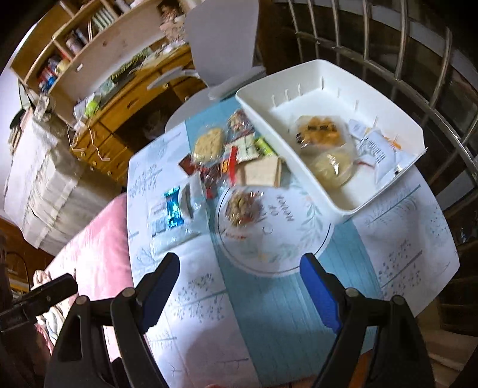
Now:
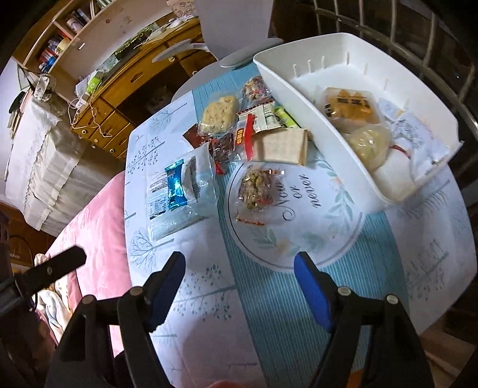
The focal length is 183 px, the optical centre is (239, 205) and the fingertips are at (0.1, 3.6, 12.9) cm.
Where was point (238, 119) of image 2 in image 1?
[225, 150]
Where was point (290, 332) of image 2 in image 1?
[276, 330]
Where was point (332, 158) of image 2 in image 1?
[301, 180]
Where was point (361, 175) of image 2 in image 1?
[322, 195]
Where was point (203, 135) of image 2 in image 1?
[196, 164]
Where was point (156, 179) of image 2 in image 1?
[156, 203]
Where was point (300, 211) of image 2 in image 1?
[277, 225]
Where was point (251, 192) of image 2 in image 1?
[235, 212]
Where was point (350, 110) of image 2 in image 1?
[319, 136]
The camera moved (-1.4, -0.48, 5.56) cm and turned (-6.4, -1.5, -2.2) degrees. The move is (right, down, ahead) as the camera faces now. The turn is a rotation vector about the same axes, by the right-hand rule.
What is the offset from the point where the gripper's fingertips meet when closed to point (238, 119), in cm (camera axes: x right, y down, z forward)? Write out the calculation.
In image 1: (225, 150)
Lens distortion: small
With the camera's turn undone = (225, 150) rotated by (6.4, 1.5, 2.2) degrees = (232, 127)
Disparity in y = 127 − 119 = 8 px, too small to triangulate
Estimated depth ≈ 28.5 cm
Right of the camera ≈ -0.1 cm
Down from the camera ≈ -14.6 cm
Offset = (right, down, depth) − fingertips = (-0.1, -14.6, 28.5) − (0.1, 3.6, 12.9) = (-0.2, -18.2, 15.6) cm
Between the fingers? no
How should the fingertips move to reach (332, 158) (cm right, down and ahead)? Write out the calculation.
In image 1: (301, 180)
Lens distortion: too large to triangulate
Estimated depth ≈ 21.1 cm
Right of the camera ≈ 12.1 cm
Down from the camera ≈ -6.1 cm
Offset = (right, down, depth) − fingertips = (12.1, -6.1, 21.1) − (0.1, 3.6, 12.9) = (12.0, -9.7, 8.2) cm
Between the fingers? no
